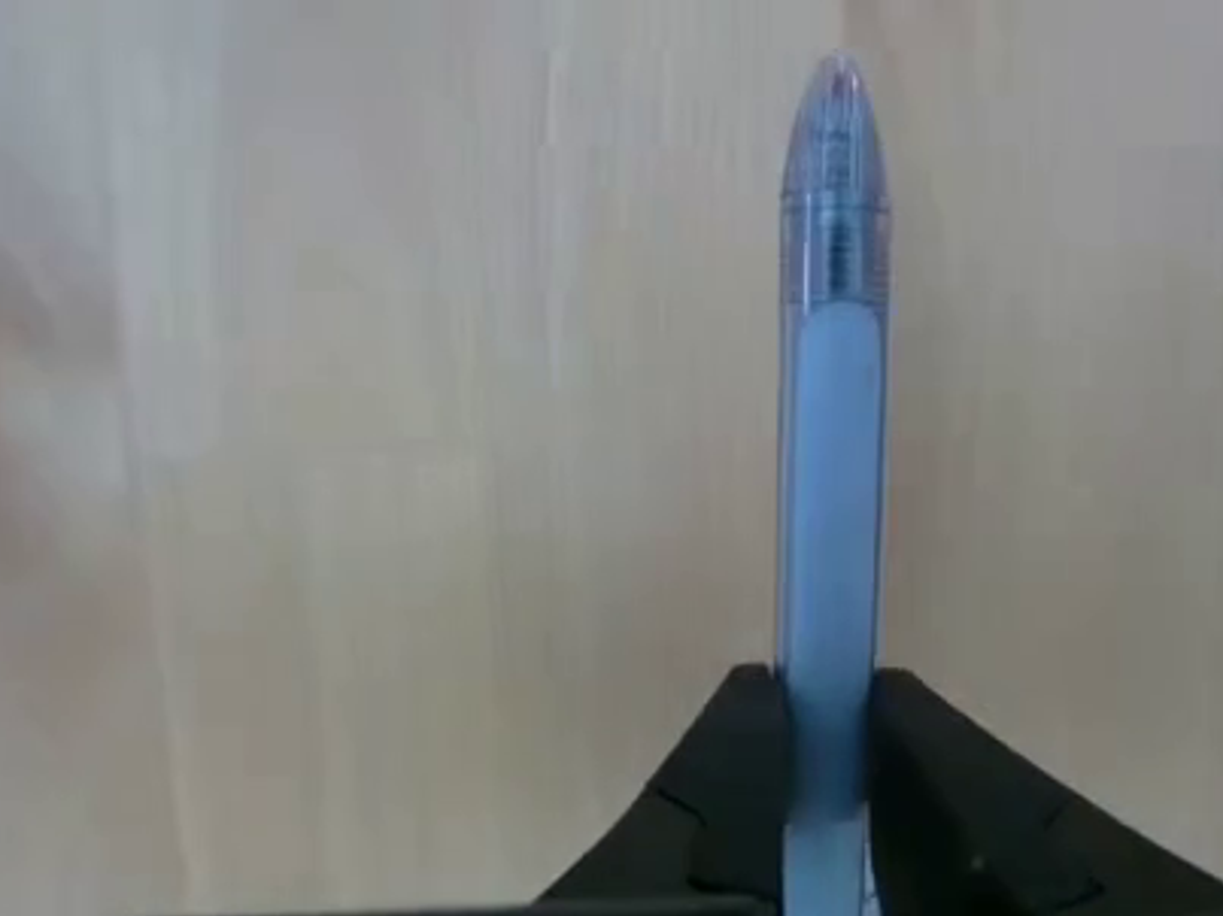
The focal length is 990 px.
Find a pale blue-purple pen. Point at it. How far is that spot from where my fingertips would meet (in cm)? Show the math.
Where the fingertips would meet: pixel (827, 727), depth ≈ 11.0 cm
Pale blue-purple pen: pixel (826, 426), depth ≈ 10.1 cm
Forward = object depth − fingertip depth = 10.1 − 11.0 = -0.9 cm
Right of the fingertips ≈ -0.1 cm
Down from the fingertips ≈ -3.2 cm
Total distance = √(forward² + right² + down²) = √((-0.9)² + (-0.1)² + (-3.2)²) = 3.3 cm
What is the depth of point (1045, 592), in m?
0.131
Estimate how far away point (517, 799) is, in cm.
13.6
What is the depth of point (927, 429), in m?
0.129
